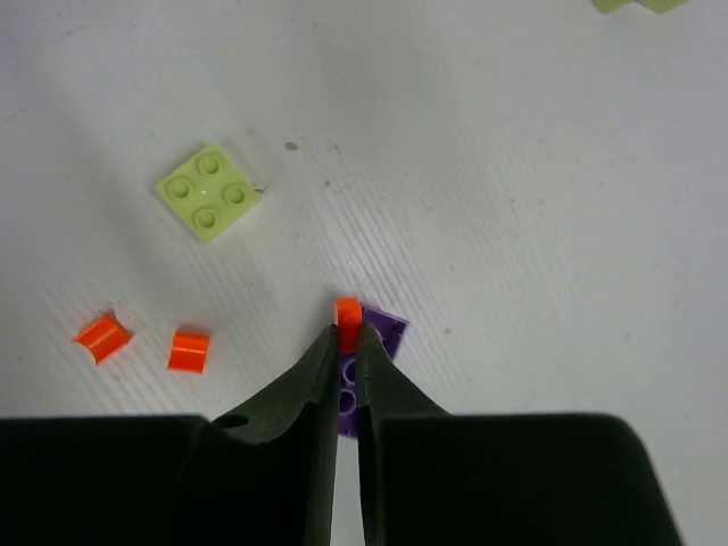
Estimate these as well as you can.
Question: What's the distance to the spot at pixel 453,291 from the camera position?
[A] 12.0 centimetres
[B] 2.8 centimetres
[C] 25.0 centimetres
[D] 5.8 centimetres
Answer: [C]

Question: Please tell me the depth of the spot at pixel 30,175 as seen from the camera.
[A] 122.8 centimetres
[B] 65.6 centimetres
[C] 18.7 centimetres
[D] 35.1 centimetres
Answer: [C]

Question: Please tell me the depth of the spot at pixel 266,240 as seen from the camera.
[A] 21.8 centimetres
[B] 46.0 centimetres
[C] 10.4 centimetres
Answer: [A]

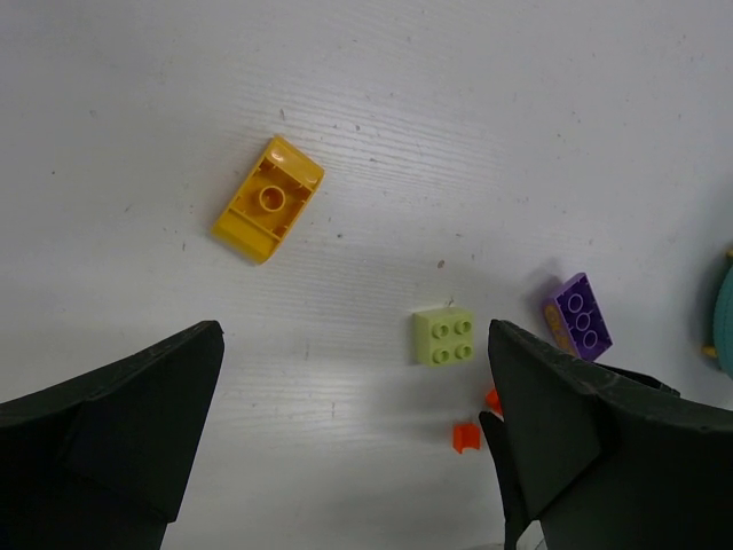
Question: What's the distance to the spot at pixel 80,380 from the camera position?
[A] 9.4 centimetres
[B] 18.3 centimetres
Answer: [A]

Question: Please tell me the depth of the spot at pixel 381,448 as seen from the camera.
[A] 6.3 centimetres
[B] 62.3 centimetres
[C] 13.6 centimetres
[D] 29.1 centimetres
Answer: [D]

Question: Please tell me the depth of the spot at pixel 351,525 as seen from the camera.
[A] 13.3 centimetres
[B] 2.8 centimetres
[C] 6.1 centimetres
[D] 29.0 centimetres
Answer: [D]

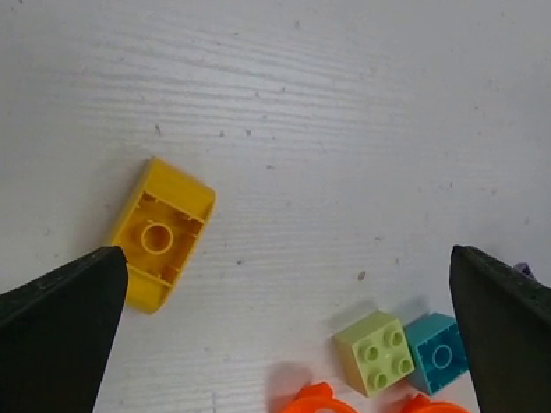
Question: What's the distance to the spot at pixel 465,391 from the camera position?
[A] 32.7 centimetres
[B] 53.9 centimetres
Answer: [A]

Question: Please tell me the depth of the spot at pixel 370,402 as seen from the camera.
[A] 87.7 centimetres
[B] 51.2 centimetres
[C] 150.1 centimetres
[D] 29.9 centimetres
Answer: [D]

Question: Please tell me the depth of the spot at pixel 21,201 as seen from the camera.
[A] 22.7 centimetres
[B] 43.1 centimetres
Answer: [A]

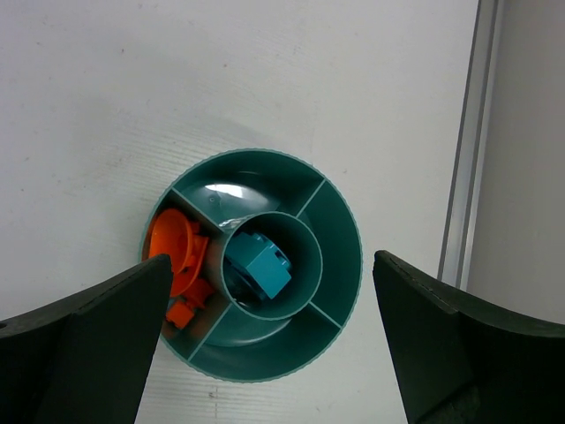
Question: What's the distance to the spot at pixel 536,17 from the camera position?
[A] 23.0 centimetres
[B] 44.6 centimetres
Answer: [B]

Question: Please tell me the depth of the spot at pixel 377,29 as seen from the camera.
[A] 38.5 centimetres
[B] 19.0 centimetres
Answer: [A]

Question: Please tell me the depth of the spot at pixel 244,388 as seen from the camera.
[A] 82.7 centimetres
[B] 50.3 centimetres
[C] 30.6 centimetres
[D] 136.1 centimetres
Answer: [C]

